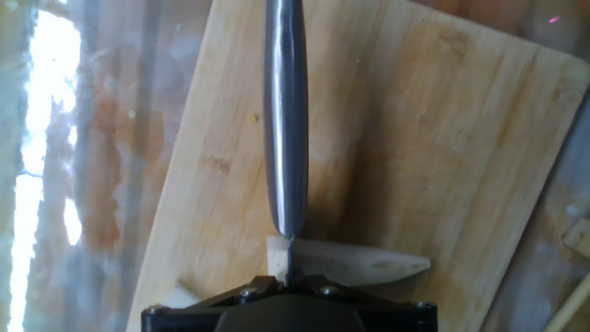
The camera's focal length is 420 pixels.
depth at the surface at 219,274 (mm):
283
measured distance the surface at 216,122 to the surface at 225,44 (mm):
48
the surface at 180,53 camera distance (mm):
275
